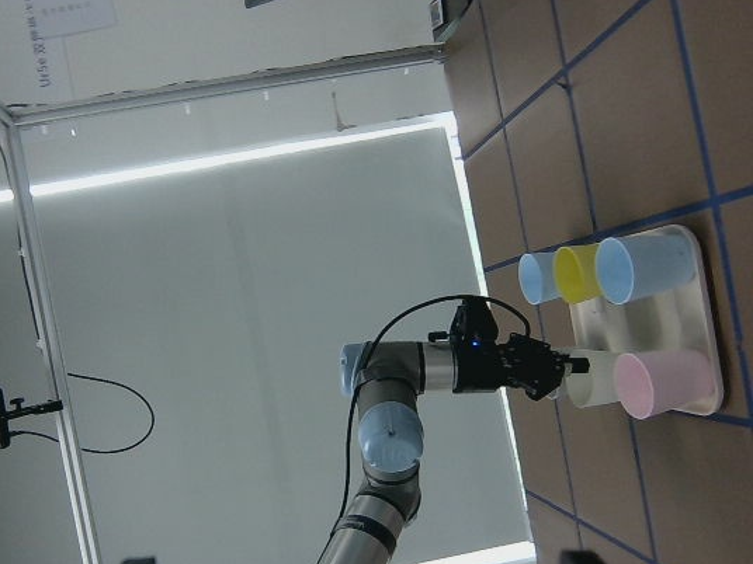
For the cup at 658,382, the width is 66 millimeters.
